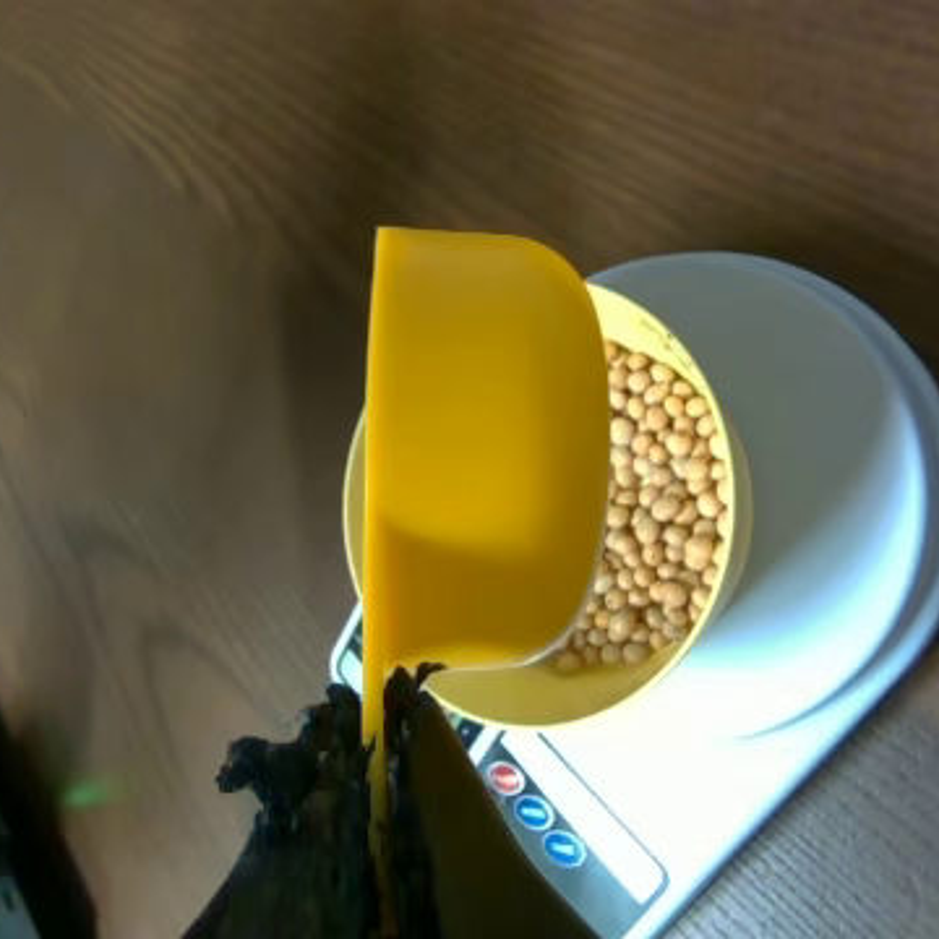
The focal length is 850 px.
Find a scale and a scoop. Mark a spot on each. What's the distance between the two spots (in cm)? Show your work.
Scale: at (794, 663), depth ≈ 21.5 cm
Scoop: at (489, 363), depth ≈ 10.4 cm
Gap in the image plane ≈ 11.5 cm
Depth gap = 21.5 - 10.4 = 11.1 cm
Straight-line distance = sqrt(gap in the image plane^2 + depth gap^2) = sqrt(11.5^2 + 11.1^2) = 16.0 cm
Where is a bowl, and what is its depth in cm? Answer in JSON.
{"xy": [533, 695], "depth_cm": 23.1}
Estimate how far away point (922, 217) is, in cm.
23.6
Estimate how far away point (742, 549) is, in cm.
21.1
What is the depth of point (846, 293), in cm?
22.5
